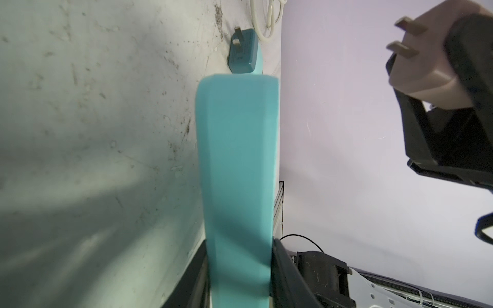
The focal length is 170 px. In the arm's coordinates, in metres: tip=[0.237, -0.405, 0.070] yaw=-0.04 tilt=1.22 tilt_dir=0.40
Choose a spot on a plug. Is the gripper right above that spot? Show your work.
Plug: at (423, 76)
Where the gripper would land: (163, 232)
Offset right in the picture ≈ 0.034 m
Offset up in the picture ≈ 0.087 m
Picture right, in the arm's axes = (cos(yaw), sin(yaw)) = (cos(-0.04), sin(-0.04)) = (0.999, -0.040)
Picture up, in the arm's axes = (-sin(yaw), cos(yaw)) = (0.040, 0.999)
Move = offset right * picture right + offset up * picture up = 0.034 * (0.999, -0.040) + 0.087 * (0.040, 0.999) = (0.037, 0.086) m
Target = tip + move = (0.237, -0.405) + (0.037, 0.086) = (0.274, -0.319) m
Distance to move = sqrt(0.037^2 + 0.086^2) = 0.094 m
Lined up (within 0.02 m)? 0.094 >= 0.02, so no
